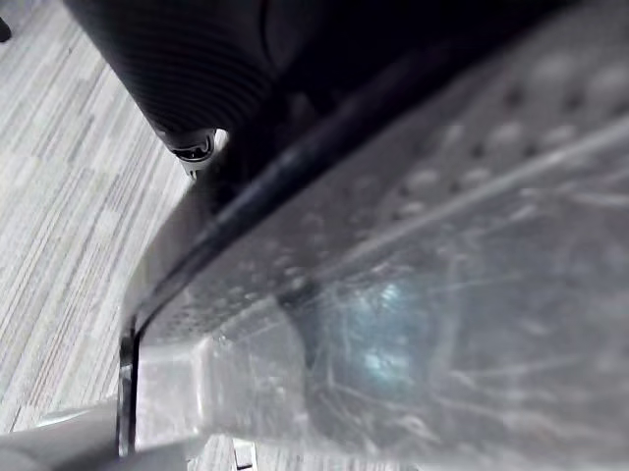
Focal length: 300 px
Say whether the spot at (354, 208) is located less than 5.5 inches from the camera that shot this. Yes
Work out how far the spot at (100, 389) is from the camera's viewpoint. Close to 22.5 inches.
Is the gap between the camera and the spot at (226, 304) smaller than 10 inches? Yes
